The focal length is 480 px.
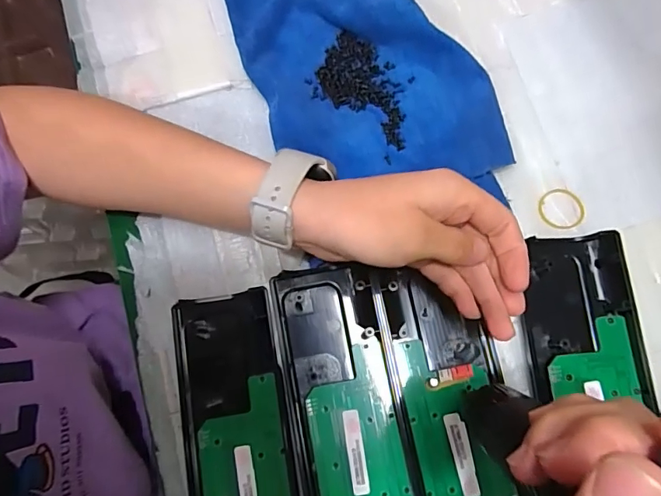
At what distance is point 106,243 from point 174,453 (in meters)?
0.783

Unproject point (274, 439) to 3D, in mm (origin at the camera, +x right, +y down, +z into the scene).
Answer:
(-35, 119, 295)

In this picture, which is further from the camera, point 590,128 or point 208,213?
point 590,128

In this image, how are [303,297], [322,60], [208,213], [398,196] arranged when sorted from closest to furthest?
[398,196]
[208,213]
[303,297]
[322,60]

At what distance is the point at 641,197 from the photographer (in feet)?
1.104

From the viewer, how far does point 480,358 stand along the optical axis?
31.2cm

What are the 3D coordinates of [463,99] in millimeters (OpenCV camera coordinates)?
(96, -106, 342)

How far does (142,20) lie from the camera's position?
373 mm

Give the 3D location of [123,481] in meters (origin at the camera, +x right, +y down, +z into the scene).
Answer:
(-0.130, 0.146, 0.298)

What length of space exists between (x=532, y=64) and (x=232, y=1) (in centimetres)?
23.5

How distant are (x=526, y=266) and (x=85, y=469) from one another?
0.910ft

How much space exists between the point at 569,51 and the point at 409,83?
0.127 meters

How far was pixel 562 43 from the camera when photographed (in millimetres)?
367

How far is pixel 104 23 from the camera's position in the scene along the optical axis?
1.230 feet

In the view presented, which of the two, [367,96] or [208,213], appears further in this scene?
[367,96]

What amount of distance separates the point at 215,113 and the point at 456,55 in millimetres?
181

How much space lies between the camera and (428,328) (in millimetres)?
320

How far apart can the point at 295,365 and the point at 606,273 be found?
21.6cm

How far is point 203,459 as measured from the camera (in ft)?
0.974

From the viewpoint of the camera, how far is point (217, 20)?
373 mm

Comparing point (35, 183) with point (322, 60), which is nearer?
point (35, 183)

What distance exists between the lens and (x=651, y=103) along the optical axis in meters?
0.352

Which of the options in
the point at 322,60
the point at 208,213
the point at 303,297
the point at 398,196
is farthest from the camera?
the point at 322,60
